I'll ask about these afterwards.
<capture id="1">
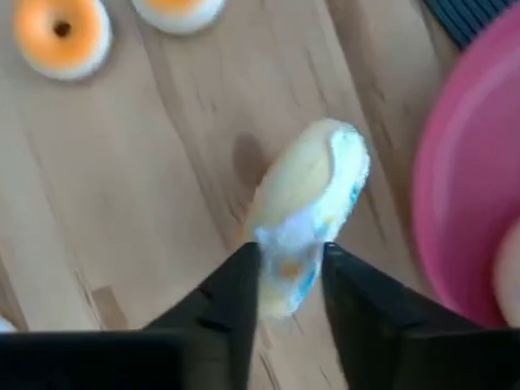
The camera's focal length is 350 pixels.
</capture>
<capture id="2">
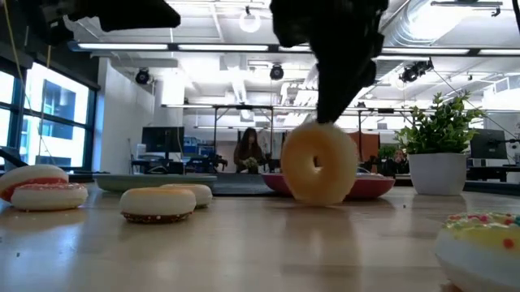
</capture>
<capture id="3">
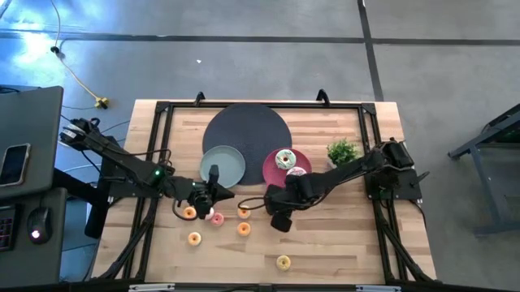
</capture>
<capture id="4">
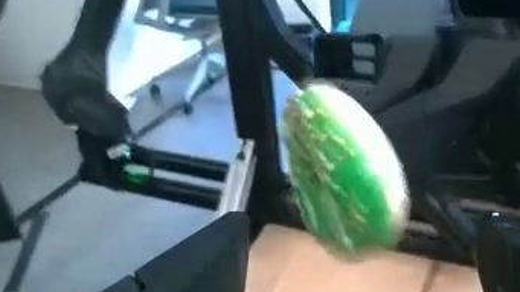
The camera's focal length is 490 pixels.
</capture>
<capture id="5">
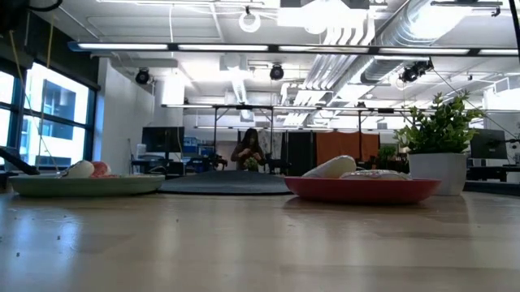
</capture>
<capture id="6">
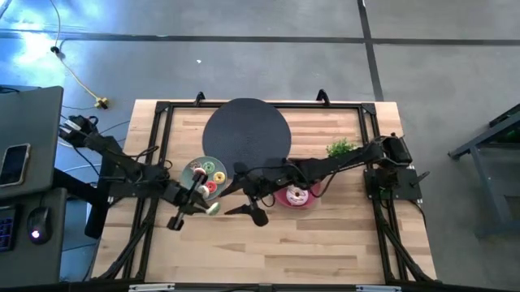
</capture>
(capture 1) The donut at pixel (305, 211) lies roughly 1.7cm from the fingertips.
